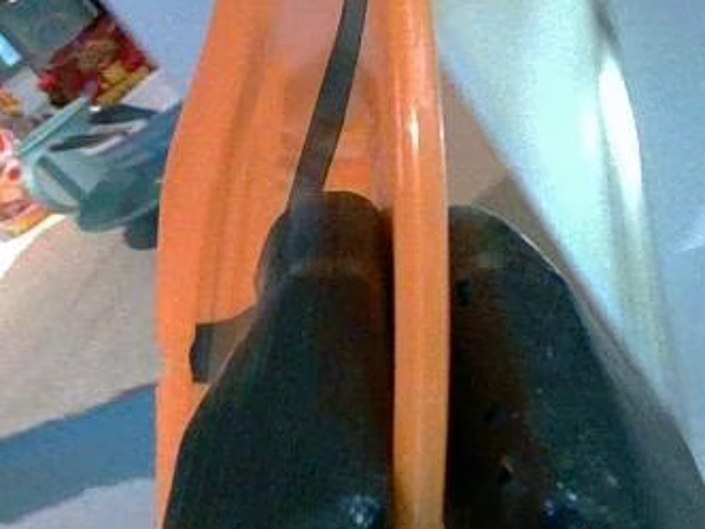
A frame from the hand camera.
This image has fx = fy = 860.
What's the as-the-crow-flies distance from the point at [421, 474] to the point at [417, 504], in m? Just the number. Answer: 0.002
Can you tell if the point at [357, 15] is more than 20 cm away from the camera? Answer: No.
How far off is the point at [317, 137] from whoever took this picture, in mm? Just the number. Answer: 140
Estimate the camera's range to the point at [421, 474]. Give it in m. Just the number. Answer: 0.063
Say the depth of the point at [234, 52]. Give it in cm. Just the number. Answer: 19.0
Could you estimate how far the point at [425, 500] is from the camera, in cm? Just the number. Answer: 6.3
